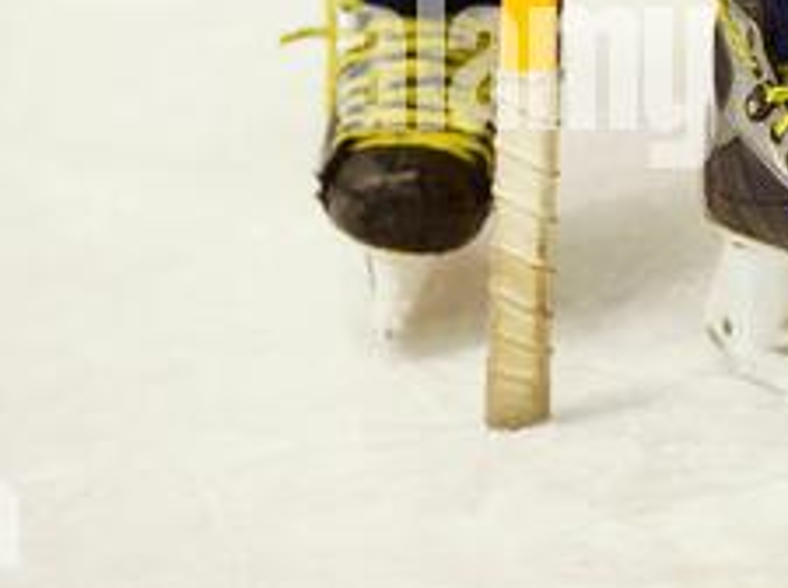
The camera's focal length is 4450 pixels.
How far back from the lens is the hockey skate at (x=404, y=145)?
Approximately 2.56m.
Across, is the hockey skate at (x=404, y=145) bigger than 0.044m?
Yes.
